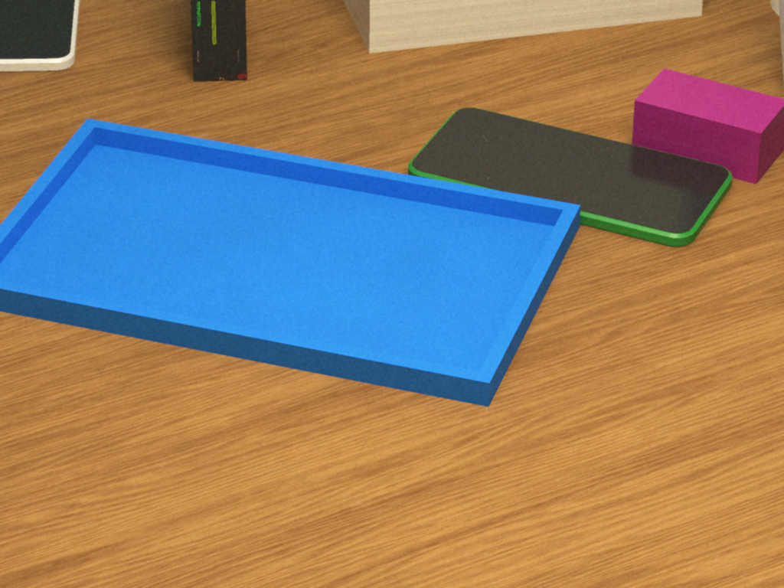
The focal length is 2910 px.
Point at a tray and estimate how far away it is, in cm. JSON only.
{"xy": [284, 259], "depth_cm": 147.4}
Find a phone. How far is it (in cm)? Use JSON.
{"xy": [578, 174], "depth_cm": 153.6}
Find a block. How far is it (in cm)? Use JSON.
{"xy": [710, 123], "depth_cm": 153.9}
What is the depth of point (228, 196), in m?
1.524
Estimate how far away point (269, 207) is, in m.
1.515
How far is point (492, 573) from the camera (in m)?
1.272
